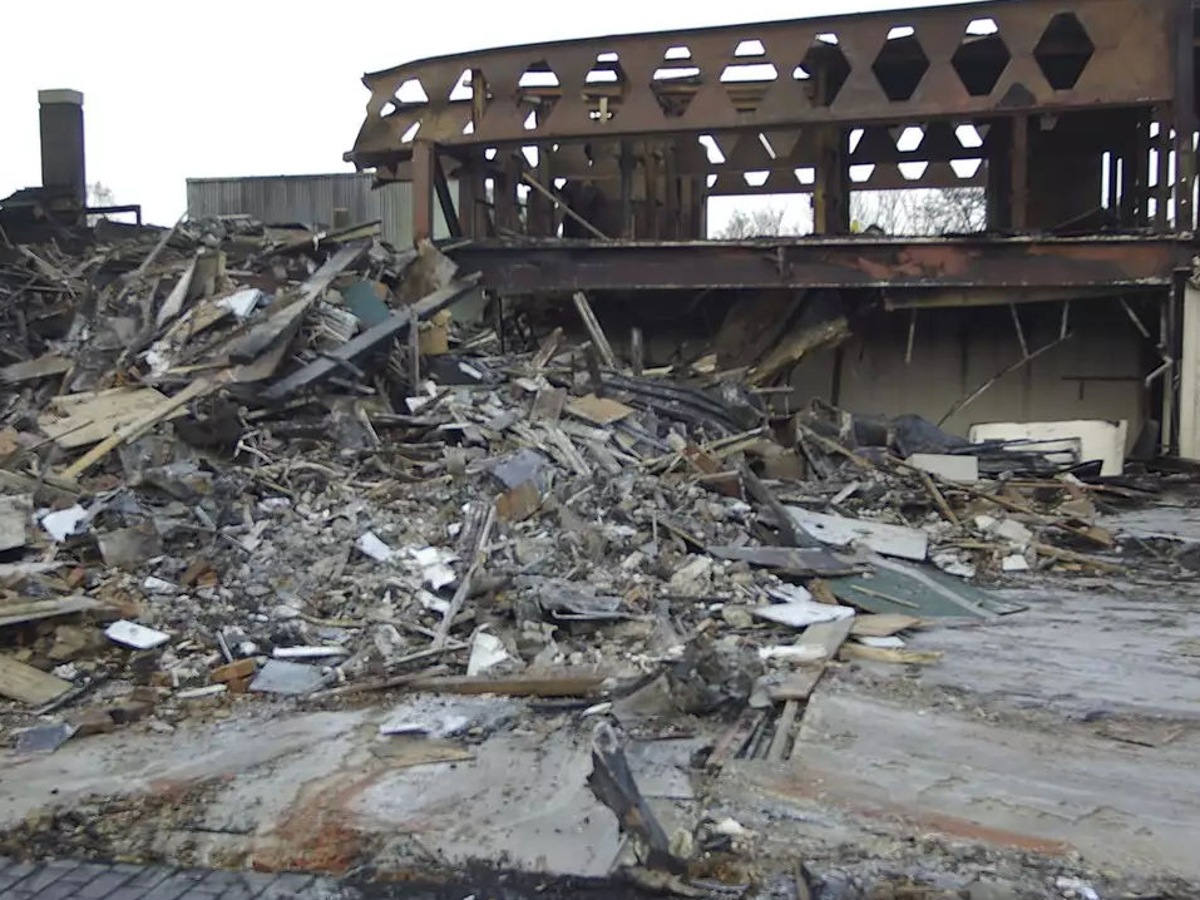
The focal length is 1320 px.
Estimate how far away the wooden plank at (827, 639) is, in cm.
703.1
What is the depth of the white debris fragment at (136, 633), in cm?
715.2
